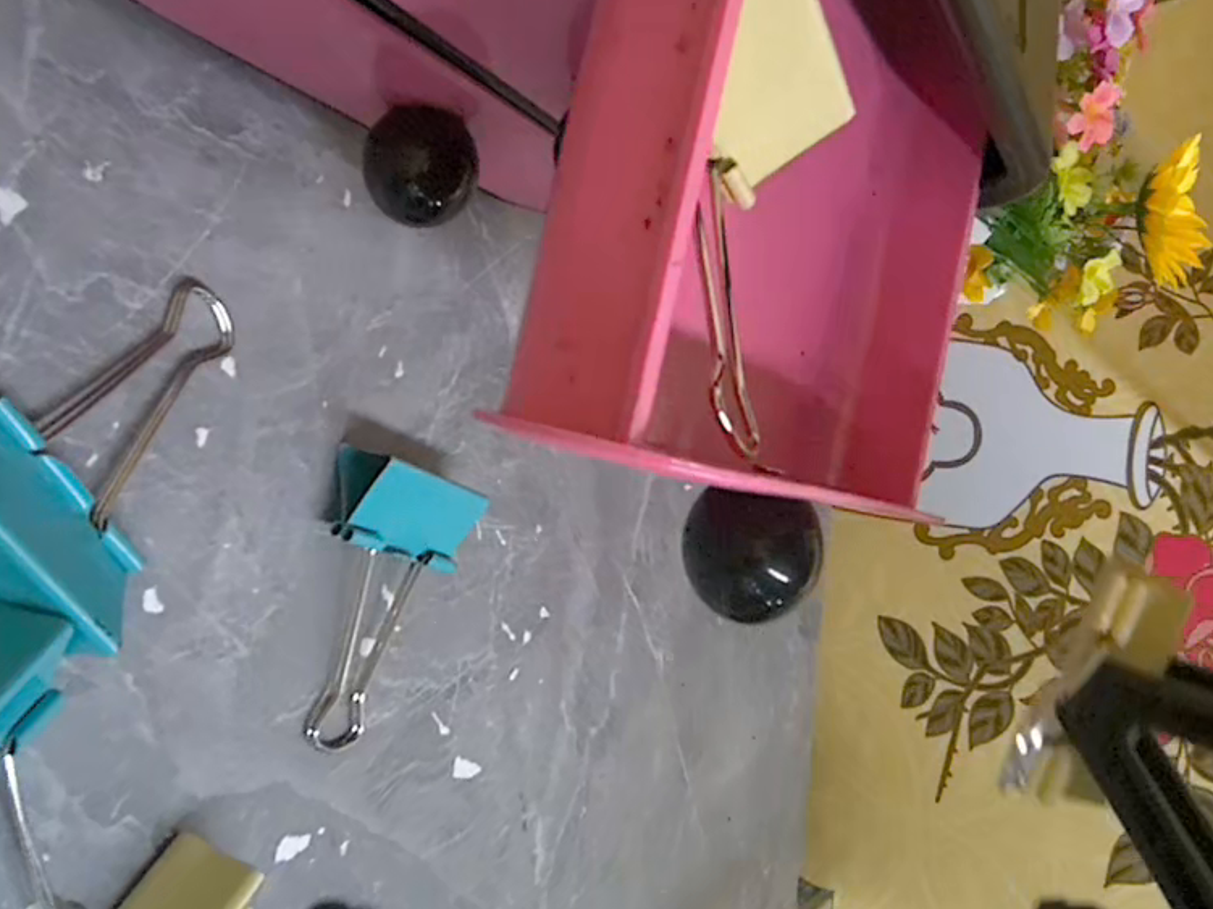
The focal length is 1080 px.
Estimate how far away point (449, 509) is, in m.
0.331
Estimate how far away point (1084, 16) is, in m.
0.514
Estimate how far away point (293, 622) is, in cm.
29.7
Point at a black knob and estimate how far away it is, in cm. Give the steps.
Position in the image: (750, 540)
Opposite edges: (682, 547), (817, 569)
Size in pixels = √((817 - 682)² + (569 - 547)²) = 137 px
Physical size ≈ 2.9 cm
Distance from the camera = focal length · physical size / size in pixels = 1080 · 2.9 / 137 = 22.9 cm
